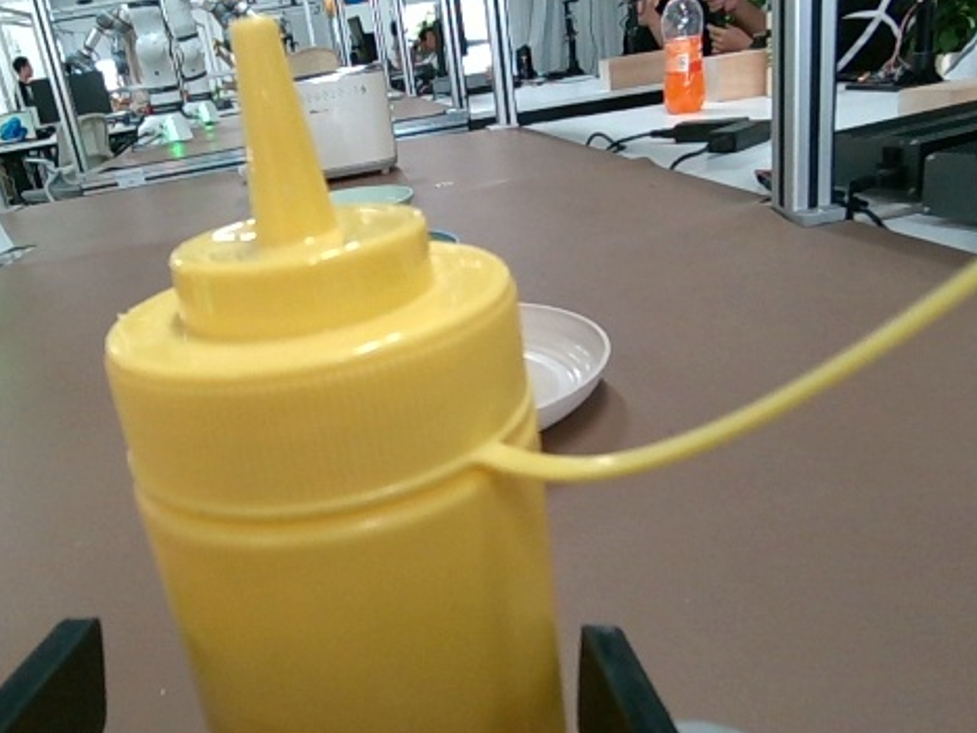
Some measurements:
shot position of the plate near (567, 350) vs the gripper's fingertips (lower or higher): higher
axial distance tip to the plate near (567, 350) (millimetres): 326
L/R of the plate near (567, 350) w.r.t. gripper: right
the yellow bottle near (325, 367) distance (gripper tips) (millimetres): 92
